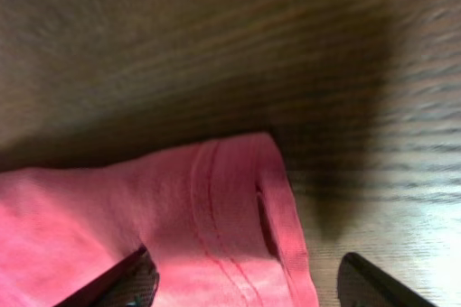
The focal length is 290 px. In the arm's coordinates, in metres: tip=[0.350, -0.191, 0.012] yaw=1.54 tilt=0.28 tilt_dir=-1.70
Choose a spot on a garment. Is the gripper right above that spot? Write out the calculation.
Garment: at (53, 223)
Going straight down, the gripper lands at: (247, 258)
Error right in the image ≈ -0.079 m
Error up in the image ≈ 0.000 m
Image right, in the arm's axes = (cos(yaw), sin(yaw)) = (cos(1.54), sin(1.54)) = (0.031, 1.000)
Image up, in the arm's axes = (-sin(yaw), cos(yaw)) = (-1.000, 0.031)
Move = error right * image right + error up * image up = -0.079 * (0.031, 1.000) + 0.000 * (-1.000, 0.031) = (-0.002, -0.079) m
Goal = tip + move = (0.350, -0.191) + (-0.002, -0.079) = (0.348, -0.270) m
Length of the move = sqrt((-0.002)^2 + (-0.079)^2) = 0.079 m
Lined up (within 0.02 m)? 0.079 >= 0.02, so no
